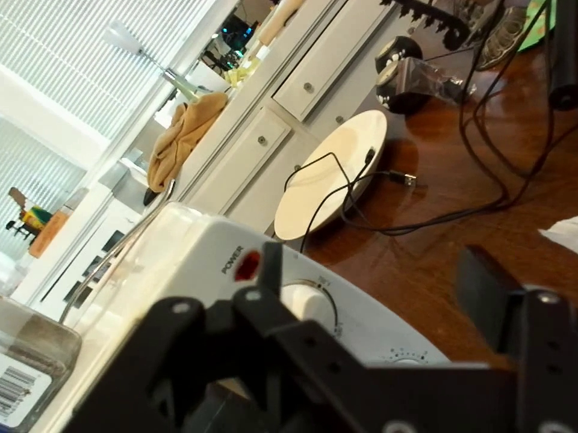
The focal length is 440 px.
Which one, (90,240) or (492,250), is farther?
(90,240)

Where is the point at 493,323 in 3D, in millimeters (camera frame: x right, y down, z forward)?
(62, 33, 135)

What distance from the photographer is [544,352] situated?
0.092 metres

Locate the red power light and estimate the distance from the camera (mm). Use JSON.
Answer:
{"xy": [247, 266], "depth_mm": 187}

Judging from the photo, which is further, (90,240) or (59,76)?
(59,76)

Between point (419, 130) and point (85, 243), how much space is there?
57.95 inches

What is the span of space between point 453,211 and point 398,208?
8.0cm

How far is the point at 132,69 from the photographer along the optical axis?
1871mm

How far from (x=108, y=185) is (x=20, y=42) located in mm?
697

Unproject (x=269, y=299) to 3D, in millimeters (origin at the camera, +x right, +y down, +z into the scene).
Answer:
(-5, 23, 120)

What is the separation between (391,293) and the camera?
0.396 m

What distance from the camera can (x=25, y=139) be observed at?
1884 millimetres

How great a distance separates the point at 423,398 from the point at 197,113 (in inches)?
66.72

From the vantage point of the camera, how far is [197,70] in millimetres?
1902

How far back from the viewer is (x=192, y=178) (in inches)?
66.17

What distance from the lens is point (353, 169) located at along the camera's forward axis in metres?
0.595

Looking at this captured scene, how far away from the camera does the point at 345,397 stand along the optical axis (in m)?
0.076

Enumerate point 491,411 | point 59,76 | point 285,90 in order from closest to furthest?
point 491,411
point 285,90
point 59,76
